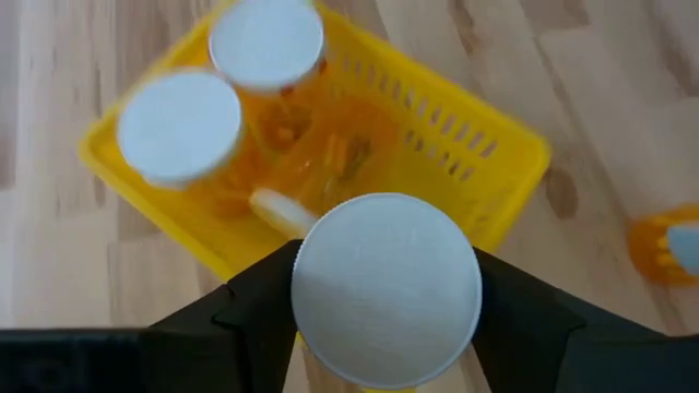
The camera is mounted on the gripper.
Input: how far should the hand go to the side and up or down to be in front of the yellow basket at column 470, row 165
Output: Right by 4.5cm and up by 1.4cm.
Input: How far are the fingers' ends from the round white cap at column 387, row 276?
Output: 2.8cm.
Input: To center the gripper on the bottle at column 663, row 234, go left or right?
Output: Right.
